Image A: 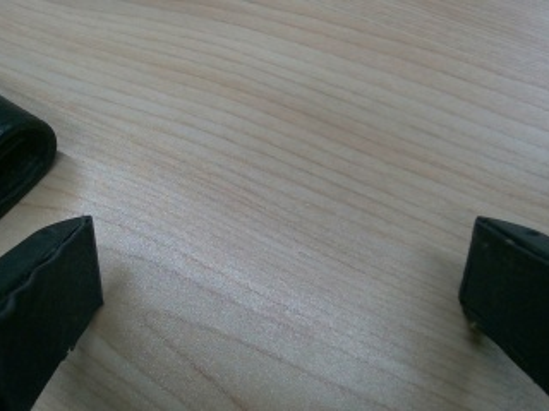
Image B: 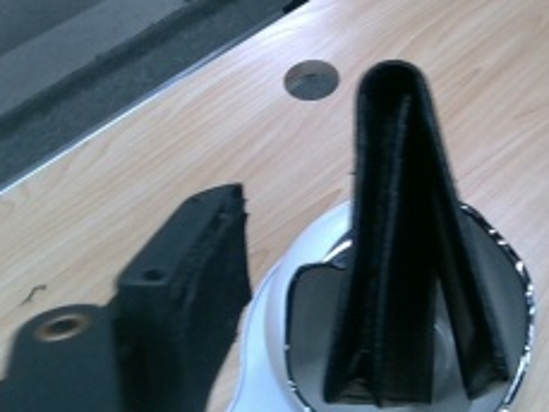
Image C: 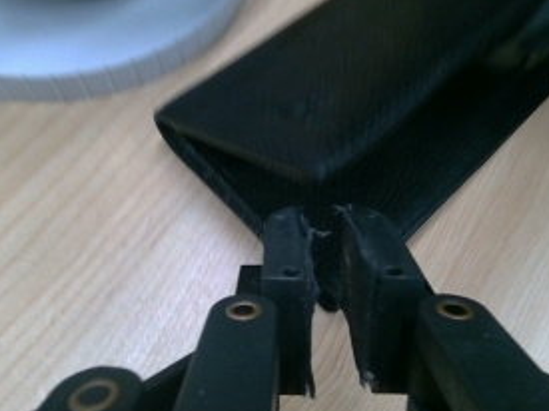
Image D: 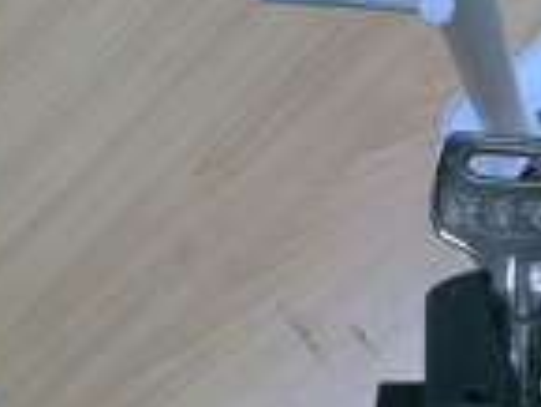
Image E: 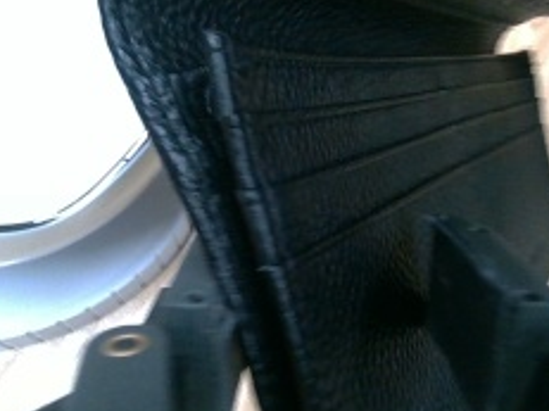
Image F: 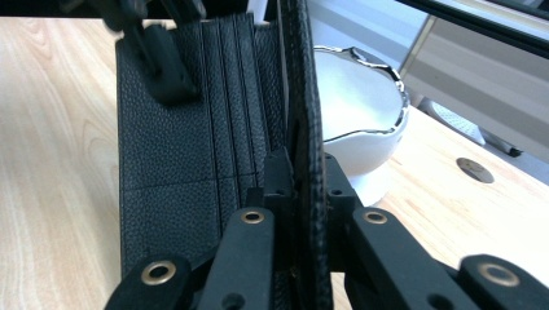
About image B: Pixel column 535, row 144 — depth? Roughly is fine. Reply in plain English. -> About 386 mm.
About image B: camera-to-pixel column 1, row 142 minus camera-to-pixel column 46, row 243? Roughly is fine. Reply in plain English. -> Looks like 910 mm.
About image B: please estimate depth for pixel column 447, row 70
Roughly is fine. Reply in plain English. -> Looks like 442 mm.
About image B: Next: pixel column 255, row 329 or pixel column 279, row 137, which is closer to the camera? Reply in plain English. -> Pixel column 255, row 329 is in front.
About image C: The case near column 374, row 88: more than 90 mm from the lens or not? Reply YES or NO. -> YES
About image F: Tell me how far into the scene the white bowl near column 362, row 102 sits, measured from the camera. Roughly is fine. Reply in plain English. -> Approximately 231 mm.
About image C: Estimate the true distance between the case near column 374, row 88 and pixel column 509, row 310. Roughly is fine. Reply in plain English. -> Looks like 95 mm.
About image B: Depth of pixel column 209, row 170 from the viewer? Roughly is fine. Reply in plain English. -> It's about 423 mm away.
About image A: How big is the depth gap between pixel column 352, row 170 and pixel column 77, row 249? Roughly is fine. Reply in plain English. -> Around 41 mm deeper.
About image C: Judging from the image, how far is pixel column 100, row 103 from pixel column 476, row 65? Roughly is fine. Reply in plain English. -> Close to 163 mm.
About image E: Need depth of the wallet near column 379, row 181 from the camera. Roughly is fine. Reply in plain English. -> It's roughly 99 mm from the lens.
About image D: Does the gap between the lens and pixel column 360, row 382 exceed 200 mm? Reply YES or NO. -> YES
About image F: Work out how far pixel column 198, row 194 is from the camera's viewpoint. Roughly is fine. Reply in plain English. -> Approximately 144 mm.
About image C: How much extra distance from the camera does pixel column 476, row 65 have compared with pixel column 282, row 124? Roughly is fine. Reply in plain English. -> 64 mm more distance.
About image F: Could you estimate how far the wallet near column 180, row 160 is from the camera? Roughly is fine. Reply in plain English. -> Approximately 148 mm.
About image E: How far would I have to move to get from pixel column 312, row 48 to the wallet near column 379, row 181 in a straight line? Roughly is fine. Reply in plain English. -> Straight line: 28 mm.
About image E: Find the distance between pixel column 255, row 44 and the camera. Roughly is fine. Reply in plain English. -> 83 mm from the camera.
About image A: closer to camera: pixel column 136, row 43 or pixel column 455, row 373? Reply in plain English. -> That would be pixel column 455, row 373.
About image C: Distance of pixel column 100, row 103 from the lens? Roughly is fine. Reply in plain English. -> Depth: 177 mm.
